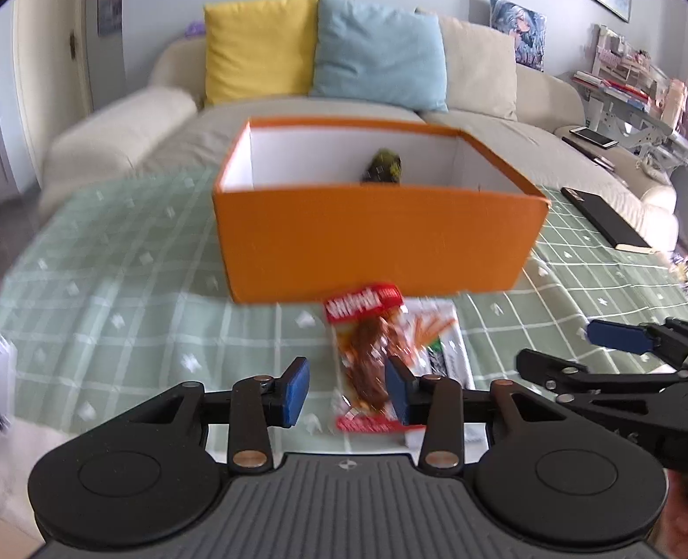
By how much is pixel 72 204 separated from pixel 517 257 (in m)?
0.680

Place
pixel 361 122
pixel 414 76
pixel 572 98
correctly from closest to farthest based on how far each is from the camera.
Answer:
pixel 361 122 → pixel 414 76 → pixel 572 98

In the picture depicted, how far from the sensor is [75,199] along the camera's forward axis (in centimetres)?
43.7

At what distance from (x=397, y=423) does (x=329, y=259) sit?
13.6cm

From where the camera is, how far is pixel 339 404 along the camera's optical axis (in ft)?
0.723

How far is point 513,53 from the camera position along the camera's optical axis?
938 mm

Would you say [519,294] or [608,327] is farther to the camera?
[519,294]

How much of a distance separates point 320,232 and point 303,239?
0.014 m

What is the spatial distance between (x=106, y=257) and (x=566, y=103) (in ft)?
5.730

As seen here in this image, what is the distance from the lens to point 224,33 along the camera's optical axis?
0.791 metres

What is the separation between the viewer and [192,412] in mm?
75

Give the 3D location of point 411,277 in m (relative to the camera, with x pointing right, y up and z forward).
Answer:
(0.060, 0.002, 0.287)

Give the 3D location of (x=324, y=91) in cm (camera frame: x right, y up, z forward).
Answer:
(-6.2, 57.8, 89.0)

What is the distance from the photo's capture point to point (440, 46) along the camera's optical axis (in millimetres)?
863

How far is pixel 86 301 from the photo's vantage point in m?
0.269

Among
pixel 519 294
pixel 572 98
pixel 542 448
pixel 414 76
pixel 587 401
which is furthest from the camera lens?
pixel 572 98

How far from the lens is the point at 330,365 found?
0.811 feet

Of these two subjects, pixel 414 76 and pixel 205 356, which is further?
pixel 414 76

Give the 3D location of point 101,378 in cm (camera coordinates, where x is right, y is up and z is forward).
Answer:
(-20.4, -8.1, 21.0)

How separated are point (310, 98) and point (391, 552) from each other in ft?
3.447

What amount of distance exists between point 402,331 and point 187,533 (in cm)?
23.5

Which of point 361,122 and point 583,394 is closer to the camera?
point 583,394

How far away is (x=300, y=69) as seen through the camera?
0.896 metres
